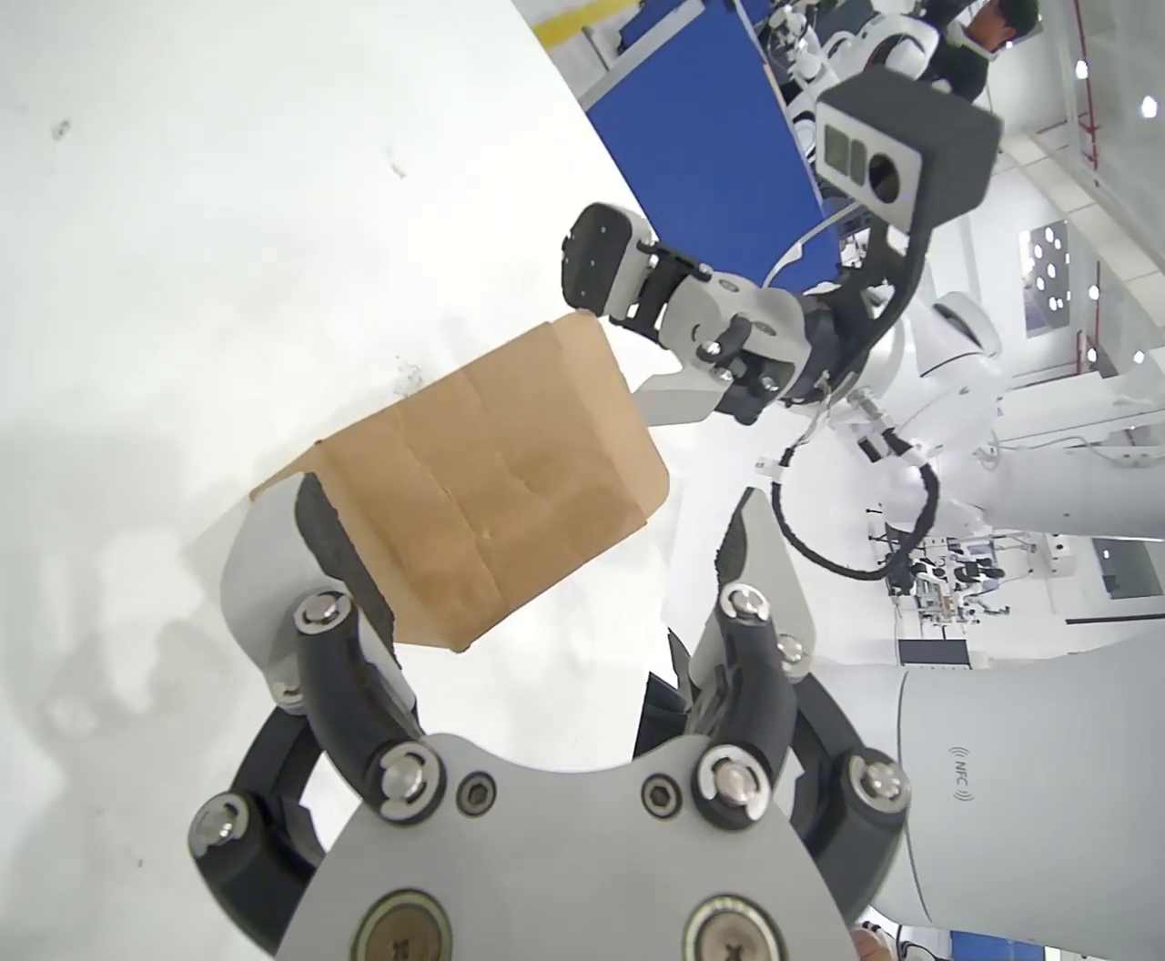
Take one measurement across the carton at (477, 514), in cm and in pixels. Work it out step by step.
True span ≈ 7.5 cm
Edge pixels: (414, 393), (525, 605)
Span in the image = √((525 - 414)² + (605 - 393)²) = 239 px
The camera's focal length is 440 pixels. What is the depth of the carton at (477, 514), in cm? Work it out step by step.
Distance from the camera = focal length × true span / span in the image = 440 × 7.5 / 239 = 13.8 cm
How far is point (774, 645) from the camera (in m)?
0.079
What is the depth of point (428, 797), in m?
0.055
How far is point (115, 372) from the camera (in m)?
0.147
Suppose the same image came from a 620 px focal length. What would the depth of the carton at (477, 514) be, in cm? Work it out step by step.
Distance from the camera = focal length × true span / span in the image = 620 × 7.5 / 239 = 19.5 cm
